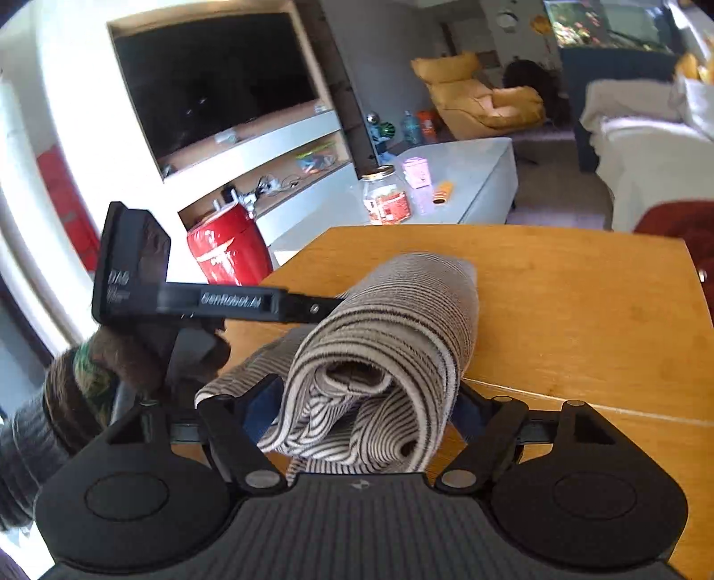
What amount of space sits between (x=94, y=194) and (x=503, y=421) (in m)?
2.054

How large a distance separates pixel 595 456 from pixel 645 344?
231 millimetres

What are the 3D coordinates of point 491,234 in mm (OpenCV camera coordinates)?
(174, -92, 414)

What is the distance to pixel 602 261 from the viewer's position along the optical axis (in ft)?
0.965

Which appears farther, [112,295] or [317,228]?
[317,228]

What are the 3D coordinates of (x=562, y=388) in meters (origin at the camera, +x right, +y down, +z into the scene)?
(0.145, 0.062, 0.204)

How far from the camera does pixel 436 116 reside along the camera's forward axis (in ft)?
14.389

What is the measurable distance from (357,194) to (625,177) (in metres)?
0.939

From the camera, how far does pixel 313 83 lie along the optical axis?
2.453 meters

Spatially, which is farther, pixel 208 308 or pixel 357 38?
pixel 357 38

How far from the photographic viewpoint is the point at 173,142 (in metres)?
1.689

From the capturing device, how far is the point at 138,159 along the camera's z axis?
56.79 inches

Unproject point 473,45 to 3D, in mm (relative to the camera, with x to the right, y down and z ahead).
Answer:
(2100, -4813, 4582)

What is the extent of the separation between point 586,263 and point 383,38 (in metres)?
4.432

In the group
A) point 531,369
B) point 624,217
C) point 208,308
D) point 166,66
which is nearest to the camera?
point 208,308

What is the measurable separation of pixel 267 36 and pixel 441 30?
14.254ft

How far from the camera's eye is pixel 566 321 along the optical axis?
25.2 centimetres

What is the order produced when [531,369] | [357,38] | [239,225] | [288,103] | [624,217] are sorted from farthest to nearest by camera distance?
[357,38]
[288,103]
[239,225]
[624,217]
[531,369]

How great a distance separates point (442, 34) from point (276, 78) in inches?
173.40

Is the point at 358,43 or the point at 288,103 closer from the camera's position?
the point at 288,103

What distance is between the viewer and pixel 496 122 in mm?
1834

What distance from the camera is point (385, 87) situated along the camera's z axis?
3.399m

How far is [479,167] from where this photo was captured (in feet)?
3.506
